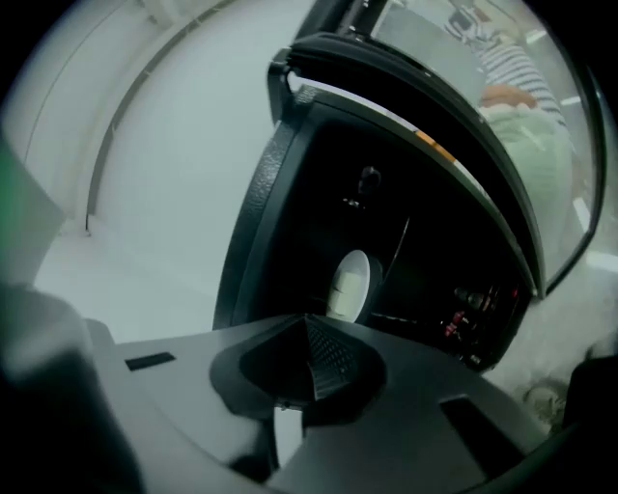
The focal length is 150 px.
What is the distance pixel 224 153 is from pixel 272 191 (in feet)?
1.977

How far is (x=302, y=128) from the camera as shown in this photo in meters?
0.095

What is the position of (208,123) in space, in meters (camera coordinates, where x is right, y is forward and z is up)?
(-0.448, 0.458, 0.542)

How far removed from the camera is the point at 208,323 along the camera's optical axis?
21.43 inches

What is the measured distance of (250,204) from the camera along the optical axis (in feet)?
0.334

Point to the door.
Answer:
[454,144]

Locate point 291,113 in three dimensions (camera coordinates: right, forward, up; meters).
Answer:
(-0.014, 0.093, 0.106)

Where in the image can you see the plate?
(350, 286)

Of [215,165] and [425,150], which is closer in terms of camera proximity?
[425,150]

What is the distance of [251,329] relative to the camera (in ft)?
0.228

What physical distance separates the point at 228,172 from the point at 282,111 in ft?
1.769

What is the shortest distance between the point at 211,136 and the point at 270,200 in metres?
0.691

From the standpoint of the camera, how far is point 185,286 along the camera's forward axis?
558 millimetres

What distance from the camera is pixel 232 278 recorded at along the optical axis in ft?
0.355

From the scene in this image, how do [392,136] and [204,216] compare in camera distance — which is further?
[204,216]

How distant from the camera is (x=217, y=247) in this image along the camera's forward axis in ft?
1.778

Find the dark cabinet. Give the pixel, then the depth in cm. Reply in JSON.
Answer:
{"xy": [290, 193], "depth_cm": 10.4}

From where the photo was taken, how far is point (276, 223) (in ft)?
0.345

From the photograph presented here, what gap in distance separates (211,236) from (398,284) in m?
0.722

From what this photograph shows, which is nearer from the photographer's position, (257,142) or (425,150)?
(425,150)
